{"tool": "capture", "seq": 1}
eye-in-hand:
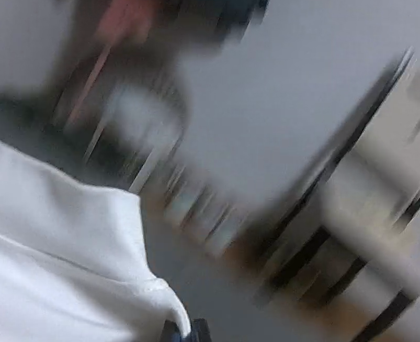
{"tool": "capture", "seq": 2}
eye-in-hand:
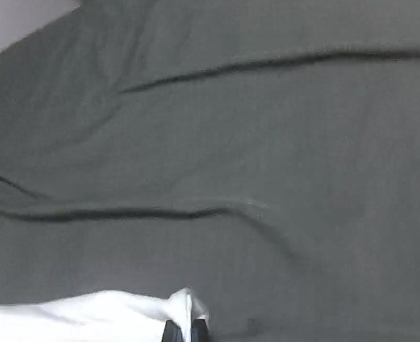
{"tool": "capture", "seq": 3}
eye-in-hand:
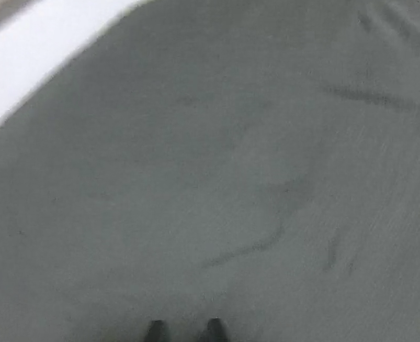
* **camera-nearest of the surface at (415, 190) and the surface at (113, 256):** the surface at (415, 190)
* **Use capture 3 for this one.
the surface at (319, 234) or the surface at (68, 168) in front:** the surface at (319, 234)
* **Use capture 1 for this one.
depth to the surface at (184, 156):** 5 ft
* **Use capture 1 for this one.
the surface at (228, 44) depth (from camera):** 5 ft
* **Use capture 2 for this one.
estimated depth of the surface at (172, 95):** 1 ft
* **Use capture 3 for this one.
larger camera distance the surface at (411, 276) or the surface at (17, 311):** the surface at (17, 311)
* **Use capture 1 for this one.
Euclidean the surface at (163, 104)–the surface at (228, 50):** 1 ft
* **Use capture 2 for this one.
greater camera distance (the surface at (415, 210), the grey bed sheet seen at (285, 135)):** the grey bed sheet seen at (285, 135)
